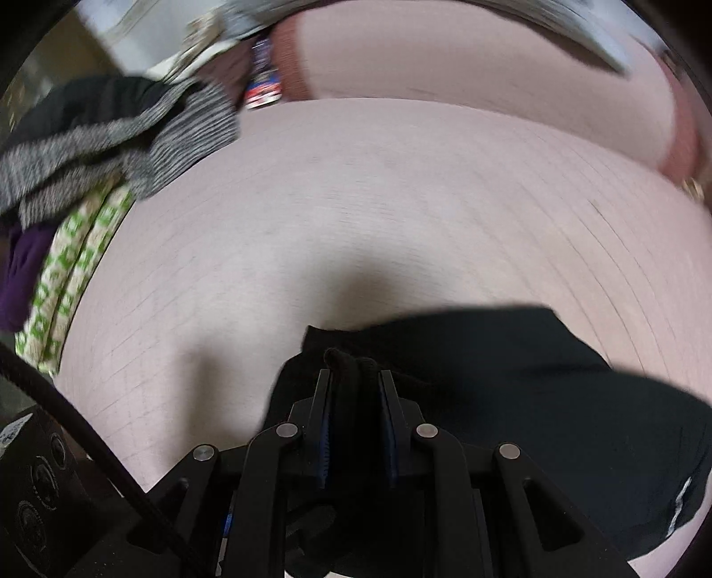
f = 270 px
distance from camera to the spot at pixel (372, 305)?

19.4 cm.

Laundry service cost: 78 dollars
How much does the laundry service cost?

78 dollars

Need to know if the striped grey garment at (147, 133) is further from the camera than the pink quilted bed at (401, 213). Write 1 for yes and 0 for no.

1

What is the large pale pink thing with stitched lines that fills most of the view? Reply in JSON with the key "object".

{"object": "bed or mattress"}

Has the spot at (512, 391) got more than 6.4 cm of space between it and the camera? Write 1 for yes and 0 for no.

1

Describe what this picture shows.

A black gripper is closing on a black piece of clothing lying on a pale pink quilted surface, with a pile of folded fabrics to the left.

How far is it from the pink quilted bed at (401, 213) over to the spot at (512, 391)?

16.2 cm.

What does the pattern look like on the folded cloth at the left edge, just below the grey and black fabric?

It has a green and white pattern.

